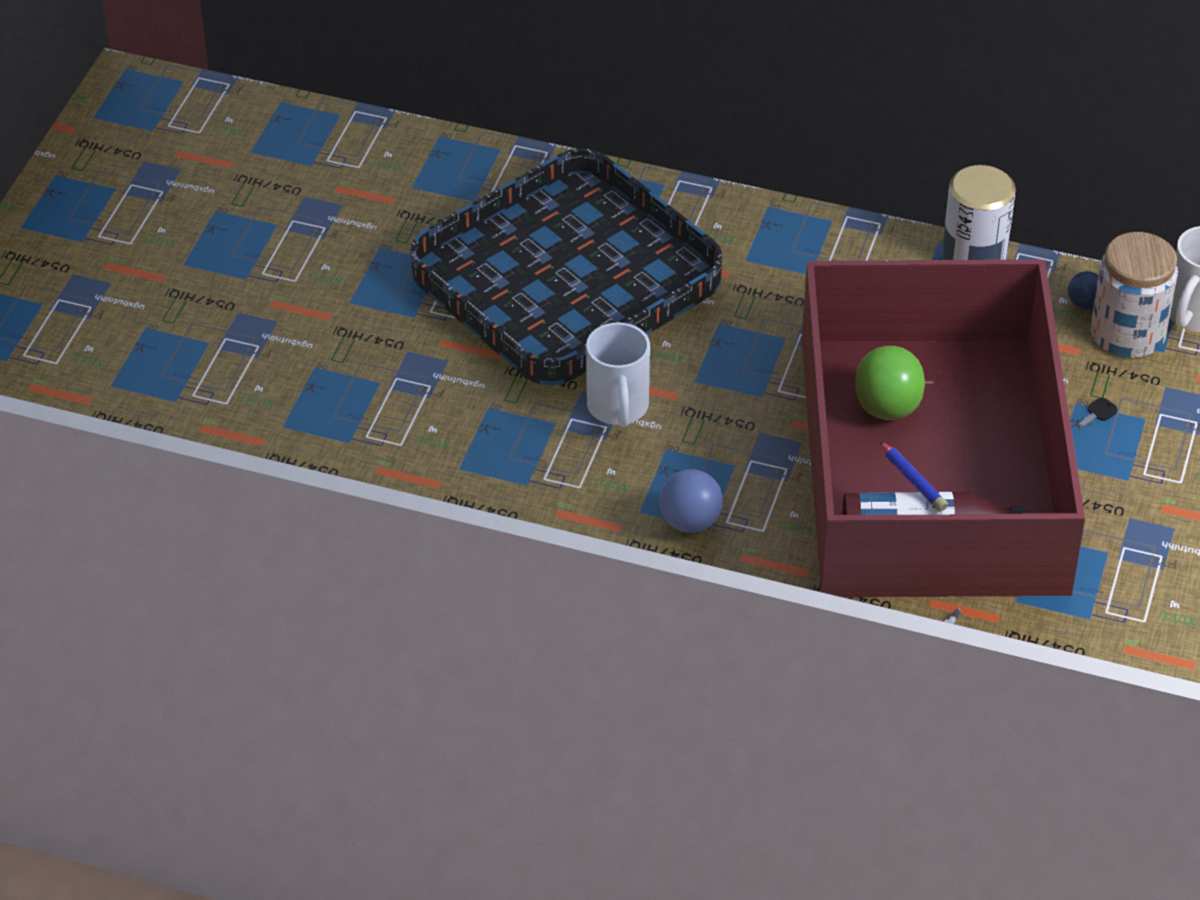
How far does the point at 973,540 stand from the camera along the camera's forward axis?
124.61 inches

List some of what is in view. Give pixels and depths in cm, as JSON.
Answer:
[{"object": "mug", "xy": [618, 373], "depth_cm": 333.9}]

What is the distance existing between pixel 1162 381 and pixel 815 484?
434 mm

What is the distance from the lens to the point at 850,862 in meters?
3.298

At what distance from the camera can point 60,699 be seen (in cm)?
354.8

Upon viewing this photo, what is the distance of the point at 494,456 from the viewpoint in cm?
336.5

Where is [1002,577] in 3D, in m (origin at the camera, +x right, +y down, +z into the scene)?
(0.414, 0.131, 3.208)

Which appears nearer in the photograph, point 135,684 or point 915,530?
point 915,530

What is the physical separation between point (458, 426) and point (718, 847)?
1.757 ft

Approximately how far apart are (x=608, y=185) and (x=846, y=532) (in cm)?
68.3

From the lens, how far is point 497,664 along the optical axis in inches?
127.75

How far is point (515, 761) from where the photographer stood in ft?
11.015

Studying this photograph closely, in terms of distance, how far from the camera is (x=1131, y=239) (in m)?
3.421

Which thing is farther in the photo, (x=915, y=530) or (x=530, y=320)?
(x=530, y=320)

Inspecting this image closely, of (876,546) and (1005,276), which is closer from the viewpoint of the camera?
(876,546)

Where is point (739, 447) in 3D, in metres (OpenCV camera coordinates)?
(0.151, -0.003, 3.374)

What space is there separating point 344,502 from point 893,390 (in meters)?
0.620

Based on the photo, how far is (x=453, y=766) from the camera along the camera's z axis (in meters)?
3.400
